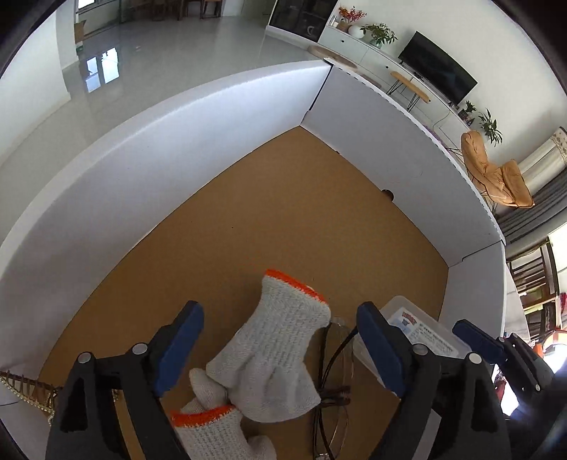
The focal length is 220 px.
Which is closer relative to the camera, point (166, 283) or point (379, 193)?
point (166, 283)

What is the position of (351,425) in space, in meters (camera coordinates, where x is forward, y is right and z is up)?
(0.153, 0.075, -0.180)

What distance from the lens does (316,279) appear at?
0.200m

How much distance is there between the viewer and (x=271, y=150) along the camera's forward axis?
0.245m

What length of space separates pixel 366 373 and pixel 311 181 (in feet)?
0.714

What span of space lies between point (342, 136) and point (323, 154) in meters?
0.037

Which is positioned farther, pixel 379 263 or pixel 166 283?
pixel 379 263

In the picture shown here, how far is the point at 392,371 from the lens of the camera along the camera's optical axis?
6.5 cm

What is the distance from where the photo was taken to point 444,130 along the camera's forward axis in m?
1.832

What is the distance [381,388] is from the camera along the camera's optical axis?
17.4 cm

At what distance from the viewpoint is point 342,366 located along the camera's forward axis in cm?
17.5

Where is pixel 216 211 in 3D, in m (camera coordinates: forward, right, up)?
(0.198, -0.057, 0.032)

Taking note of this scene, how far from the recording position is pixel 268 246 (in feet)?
0.656

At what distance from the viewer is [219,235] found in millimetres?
191

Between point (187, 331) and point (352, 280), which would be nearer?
point (187, 331)

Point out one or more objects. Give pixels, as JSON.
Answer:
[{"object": "tan lounge chair", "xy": [496, 173]}, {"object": "black television", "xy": [437, 72]}, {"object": "long white cabinet", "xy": [372, 53]}]

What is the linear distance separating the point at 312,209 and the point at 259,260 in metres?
0.082

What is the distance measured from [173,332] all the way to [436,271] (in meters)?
0.324
